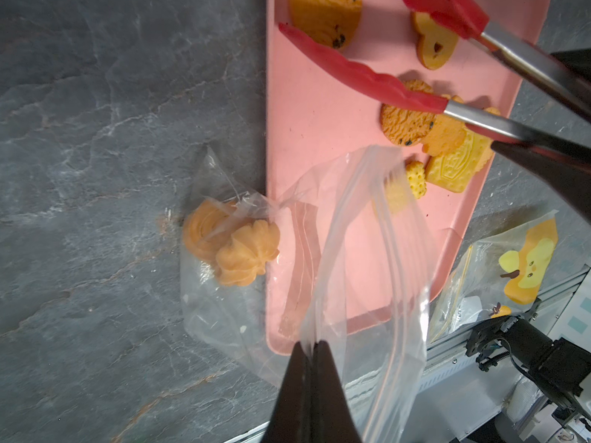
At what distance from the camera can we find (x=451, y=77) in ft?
0.609

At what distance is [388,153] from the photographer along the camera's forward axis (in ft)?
0.629

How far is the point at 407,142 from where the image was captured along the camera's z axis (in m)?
0.179

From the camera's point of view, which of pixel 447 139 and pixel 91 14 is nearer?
pixel 91 14

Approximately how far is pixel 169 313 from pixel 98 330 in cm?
4.1

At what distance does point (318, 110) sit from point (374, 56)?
0.049 meters

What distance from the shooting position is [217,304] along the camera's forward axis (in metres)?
0.202

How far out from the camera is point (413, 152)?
204 mm

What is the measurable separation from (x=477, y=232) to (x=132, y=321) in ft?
1.193

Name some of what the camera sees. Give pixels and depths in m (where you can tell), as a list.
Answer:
- tabletop (62, 151): 0.127 m
- resealable bag (368, 244)

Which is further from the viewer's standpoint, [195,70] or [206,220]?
[206,220]

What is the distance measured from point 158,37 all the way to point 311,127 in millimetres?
90

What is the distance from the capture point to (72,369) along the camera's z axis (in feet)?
0.594

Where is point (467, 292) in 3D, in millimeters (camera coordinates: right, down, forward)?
(227, 87, 320)

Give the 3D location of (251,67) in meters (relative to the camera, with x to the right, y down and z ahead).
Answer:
(-0.024, -0.080, 0.139)

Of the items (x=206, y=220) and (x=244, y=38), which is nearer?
(x=244, y=38)

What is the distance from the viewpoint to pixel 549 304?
0.553 m

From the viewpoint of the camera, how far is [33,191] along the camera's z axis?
0.131 meters
